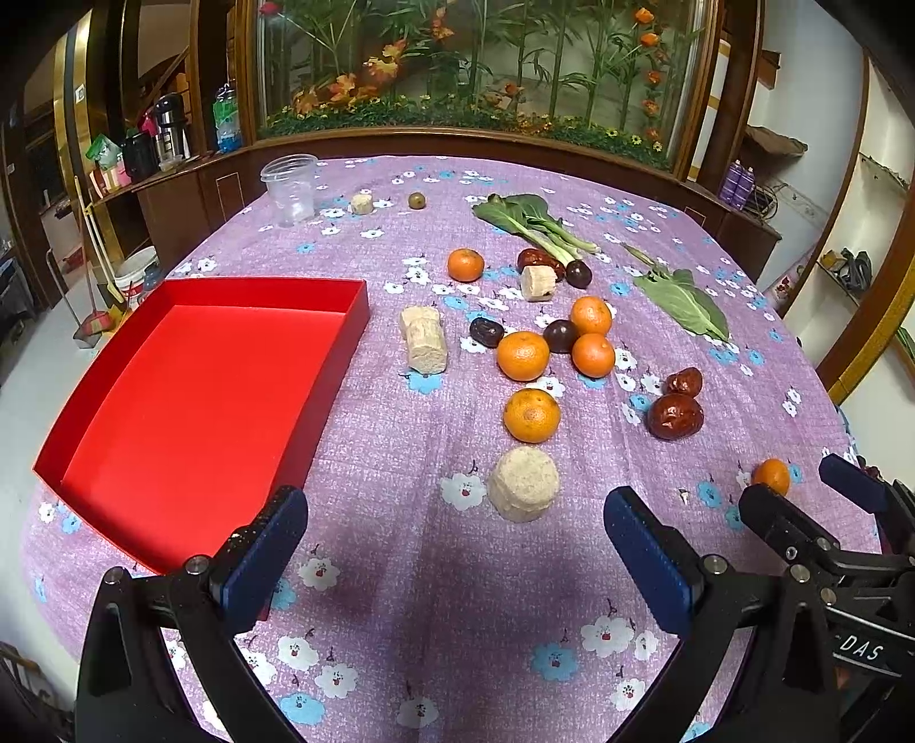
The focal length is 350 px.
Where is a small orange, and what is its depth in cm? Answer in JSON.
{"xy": [532, 414], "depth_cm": 19.5}
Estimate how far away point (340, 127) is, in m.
1.027
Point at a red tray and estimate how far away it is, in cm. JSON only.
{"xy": [205, 403], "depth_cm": 20.6}
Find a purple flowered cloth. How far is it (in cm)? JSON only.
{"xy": [443, 618], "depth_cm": 14.1}
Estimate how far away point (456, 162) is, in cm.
60.3
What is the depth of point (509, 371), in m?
0.233
